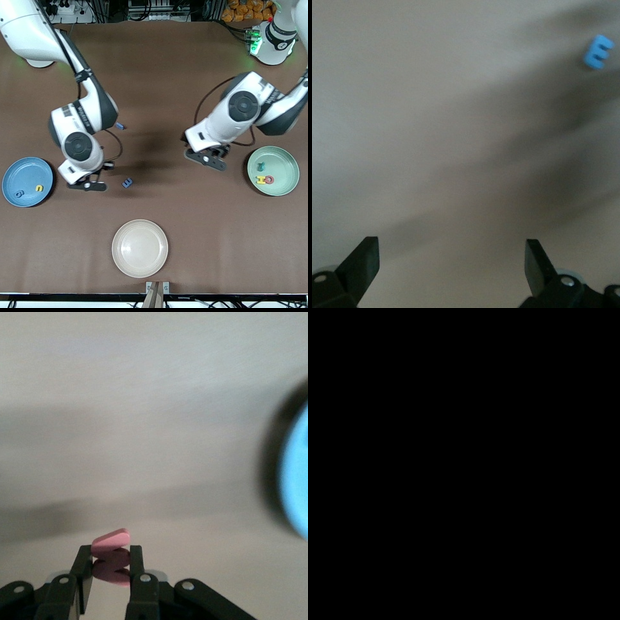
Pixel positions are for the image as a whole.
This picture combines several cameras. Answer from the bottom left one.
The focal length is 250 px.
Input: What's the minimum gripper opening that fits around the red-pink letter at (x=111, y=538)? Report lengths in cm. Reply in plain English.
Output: Around 2.1 centimetres, I'd say.
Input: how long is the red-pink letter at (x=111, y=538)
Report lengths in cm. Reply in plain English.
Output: It's 3.1 centimetres long.
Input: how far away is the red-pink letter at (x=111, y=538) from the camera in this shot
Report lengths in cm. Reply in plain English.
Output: The camera is 14.6 centimetres from the red-pink letter at (x=111, y=538).
